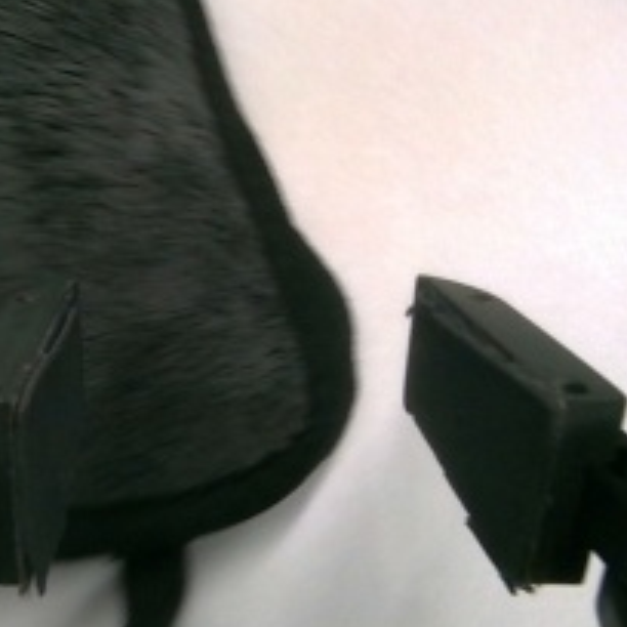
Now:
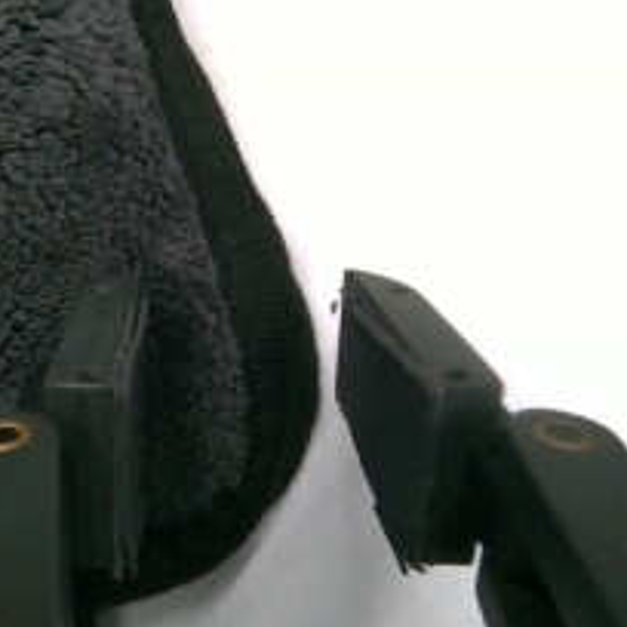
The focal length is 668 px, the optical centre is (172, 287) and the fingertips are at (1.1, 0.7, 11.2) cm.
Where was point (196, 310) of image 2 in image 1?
[259, 313]
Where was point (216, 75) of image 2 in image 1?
[266, 135]
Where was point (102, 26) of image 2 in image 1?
[178, 95]
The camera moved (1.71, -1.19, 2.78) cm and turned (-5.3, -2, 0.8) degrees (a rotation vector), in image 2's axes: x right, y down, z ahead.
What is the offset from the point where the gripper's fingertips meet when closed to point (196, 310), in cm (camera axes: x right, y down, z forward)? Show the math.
In image 1: (259, 313)
Lens distortion: small
Corrected for the turn = (259, 313) rotated by (5.3, 2, -0.8) degrees = (283, 250)
Shift in x = 283 - 196 = 87 px
Pixels from centre = 283 - 172 = 111 px
Depth = (focal length * move right - pixels from centre * move ahead) / shift = (668 * 1.71 - 111 * 2.78) / 87 = (1142.28 - 308.58) / 87 = 833.7 / 87 = 9.6 cm
Right of the camera = (x - centre x) * depth / focal length = (196 - 172) * 9.6 / 668 = 0.3 cm
Down from the camera = (y - centre y) * depth / focal length = (310 - 287) * 9.6 / 668 = 0.3 cm
Offset = (right, down, depth) - fingertips = (0.3, 0.3, 9.6) - (1.1, 0.7, 11.2) = (-0.8, -0.4, -1.6) cm
Between the fingers? yes
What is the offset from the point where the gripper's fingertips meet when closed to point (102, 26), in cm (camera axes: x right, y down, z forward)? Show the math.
In image 1: (178, 95)
Lens distortion: small
Corrected for the turn = (178, 95) rotated by (5.3, 2, -0.8) degrees = (199, 26)
Shift in x = 199 - 102 = 97 px
Pixels from centre = 199 - 172 = 27 px
Depth = (focal length * move right - pixels from centre * move ahead) / shift = (668 * 1.71 - 27 * 2.78) / 97 = (1142.28 - 75.06) / 97 = 1067.22 / 97 = 11.0 cm
Right of the camera = (x - centre x) * depth / focal length = (102 - 172) * 11.0 / 668 = -1.2 cm
Down from the camera = (y - centre y) * depth / focal length = (26 - 287) * 11.0 / 668 = -4.3 cm
Offset = (right, down, depth) - fingertips = (-1.2, -4.3, 11.0) - (1.1, 0.7, 11.2) = (-2.3, -5.0, -0.2) cm
Between the fingers? no
